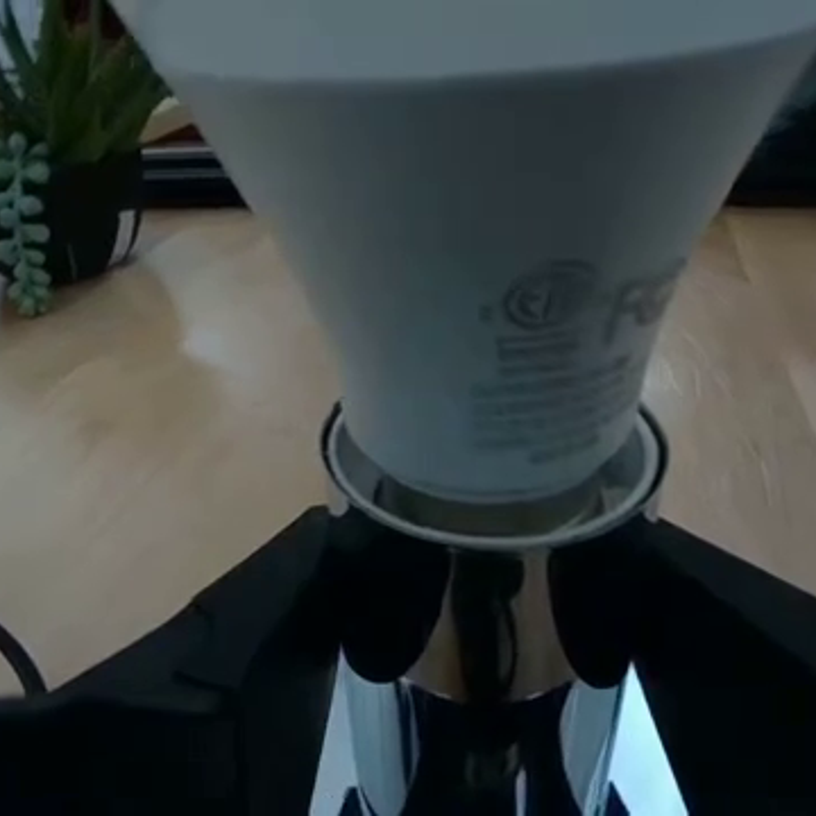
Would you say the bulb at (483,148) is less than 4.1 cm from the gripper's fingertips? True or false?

false

